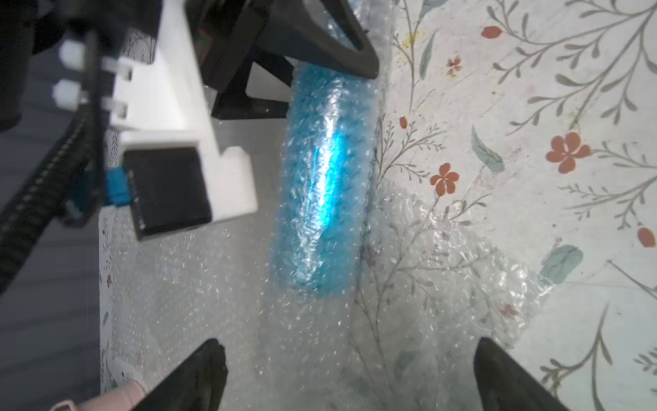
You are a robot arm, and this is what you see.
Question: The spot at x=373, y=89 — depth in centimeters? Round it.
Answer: 17 cm.

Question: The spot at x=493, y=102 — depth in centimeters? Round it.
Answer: 16 cm.

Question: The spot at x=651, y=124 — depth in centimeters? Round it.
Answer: 12 cm.

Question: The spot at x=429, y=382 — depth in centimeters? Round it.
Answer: 18 cm.

